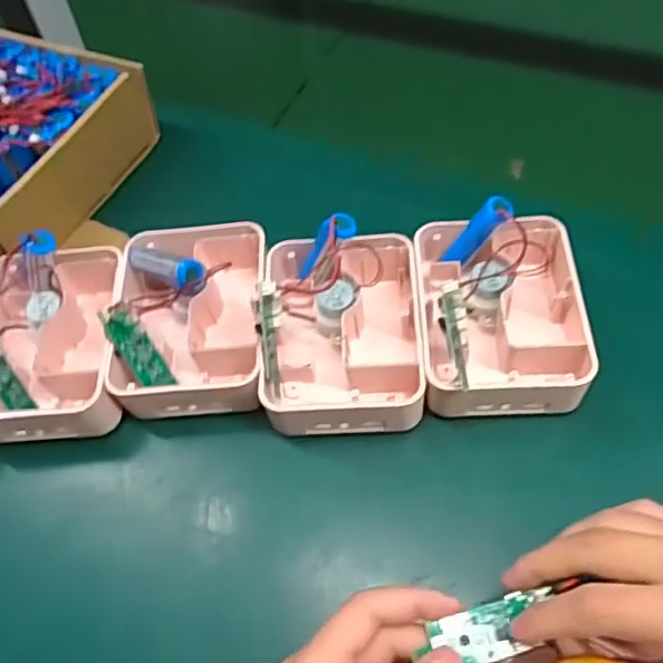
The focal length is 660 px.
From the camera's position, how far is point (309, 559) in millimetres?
406

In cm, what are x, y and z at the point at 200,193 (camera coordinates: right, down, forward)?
(-11.4, -12.0, 57.6)

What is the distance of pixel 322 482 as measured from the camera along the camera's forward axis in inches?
16.37

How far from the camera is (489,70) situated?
0.645 m

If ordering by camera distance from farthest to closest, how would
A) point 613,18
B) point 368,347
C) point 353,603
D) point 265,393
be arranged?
point 613,18 → point 368,347 → point 265,393 → point 353,603

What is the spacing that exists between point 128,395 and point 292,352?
0.107 metres

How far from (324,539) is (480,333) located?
16.6 centimetres

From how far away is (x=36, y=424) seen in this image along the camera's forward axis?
423mm

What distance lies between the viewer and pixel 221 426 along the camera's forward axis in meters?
0.430

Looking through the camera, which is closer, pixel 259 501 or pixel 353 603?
pixel 353 603

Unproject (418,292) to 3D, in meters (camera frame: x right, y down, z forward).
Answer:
(0.055, -0.025, 0.422)

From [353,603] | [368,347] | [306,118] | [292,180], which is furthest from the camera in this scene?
[306,118]

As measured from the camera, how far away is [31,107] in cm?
49.8

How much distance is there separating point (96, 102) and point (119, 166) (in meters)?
0.056

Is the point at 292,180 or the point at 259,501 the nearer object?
the point at 259,501

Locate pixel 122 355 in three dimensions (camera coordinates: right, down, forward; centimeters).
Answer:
(-13.2, 1.5, 41.7)

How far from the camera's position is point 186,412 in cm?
42.2

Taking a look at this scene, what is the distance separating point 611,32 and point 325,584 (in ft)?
2.489

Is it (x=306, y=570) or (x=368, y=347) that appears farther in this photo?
(x=368, y=347)

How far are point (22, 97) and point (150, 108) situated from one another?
0.319 feet

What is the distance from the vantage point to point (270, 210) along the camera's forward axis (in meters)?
0.590

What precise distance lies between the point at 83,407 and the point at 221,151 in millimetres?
279

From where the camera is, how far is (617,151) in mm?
601
